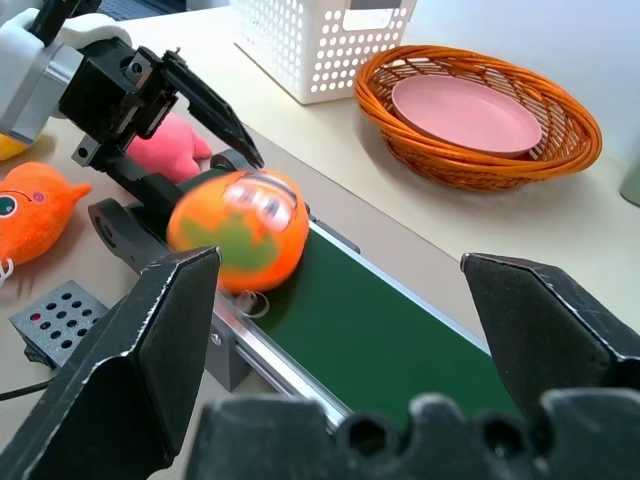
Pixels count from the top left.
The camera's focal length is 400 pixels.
estimated depth of the point at (493, 70): 52.7 cm
measured depth of the pink plush at (185, 146): 35.6 cm
the point at (301, 54)-the point at (401, 348) closer to camera: The point at (401, 348)
